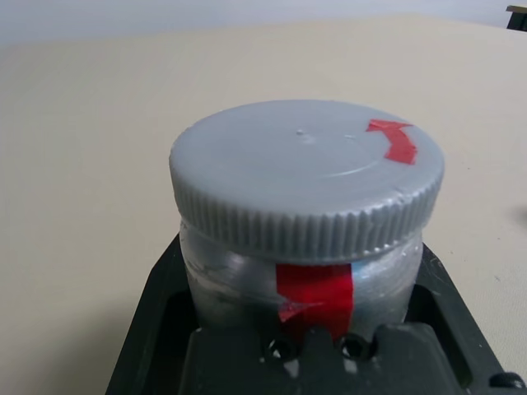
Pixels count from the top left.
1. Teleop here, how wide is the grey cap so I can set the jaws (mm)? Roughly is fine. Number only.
54
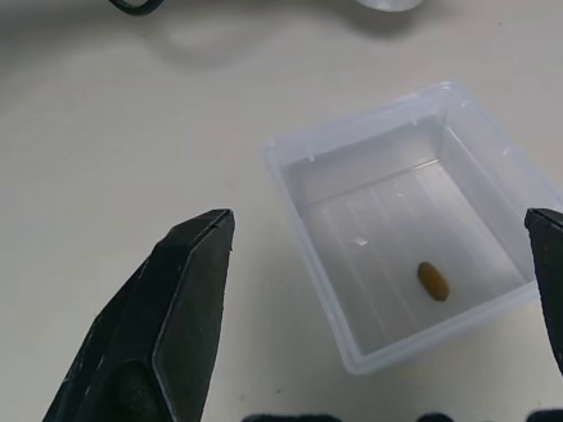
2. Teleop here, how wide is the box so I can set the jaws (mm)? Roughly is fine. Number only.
118
